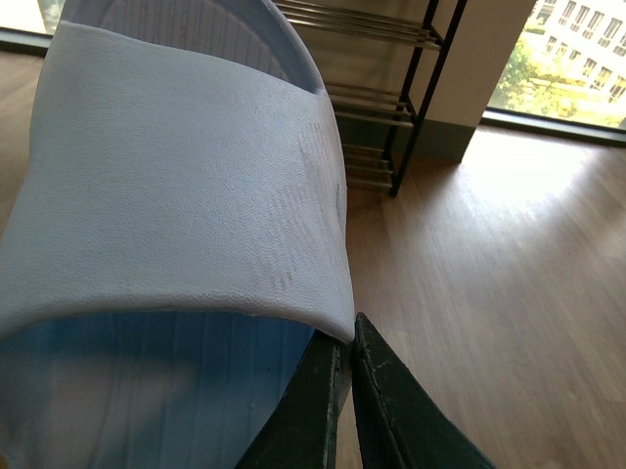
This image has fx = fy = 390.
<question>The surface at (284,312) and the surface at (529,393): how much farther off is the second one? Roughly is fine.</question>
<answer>21 inches</answer>
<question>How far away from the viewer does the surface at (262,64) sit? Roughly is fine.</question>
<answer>5 inches</answer>
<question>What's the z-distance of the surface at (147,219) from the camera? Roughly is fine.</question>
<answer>3 inches</answer>
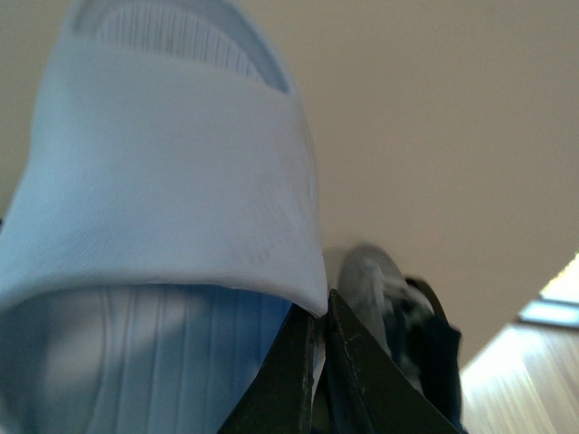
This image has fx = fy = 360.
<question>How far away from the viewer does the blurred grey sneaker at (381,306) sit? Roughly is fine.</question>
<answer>13 inches</answer>
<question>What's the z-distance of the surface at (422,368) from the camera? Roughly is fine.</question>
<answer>13 inches</answer>
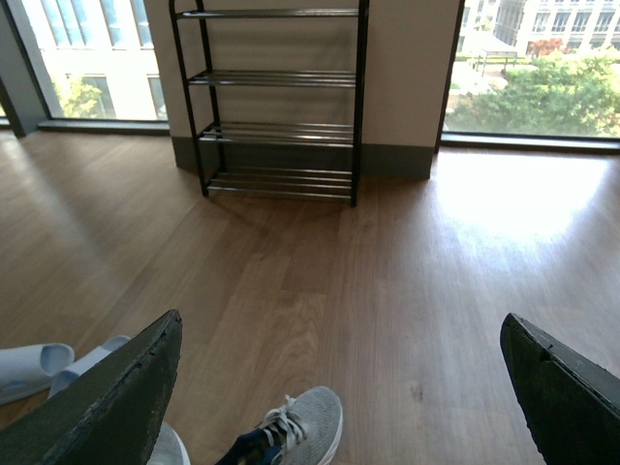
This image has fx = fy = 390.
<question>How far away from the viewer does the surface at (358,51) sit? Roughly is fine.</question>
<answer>40 inches</answer>
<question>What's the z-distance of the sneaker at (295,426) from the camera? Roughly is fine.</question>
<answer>20 inches</answer>
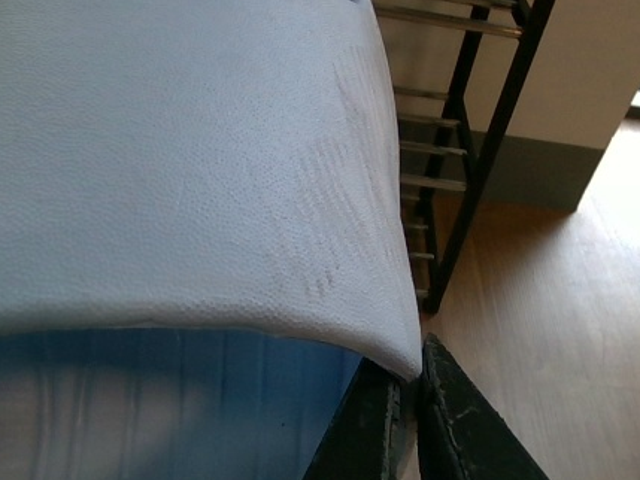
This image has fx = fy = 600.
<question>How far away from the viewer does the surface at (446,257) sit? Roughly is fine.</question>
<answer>27 inches</answer>
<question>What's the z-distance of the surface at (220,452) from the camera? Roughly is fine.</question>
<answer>5 inches</answer>
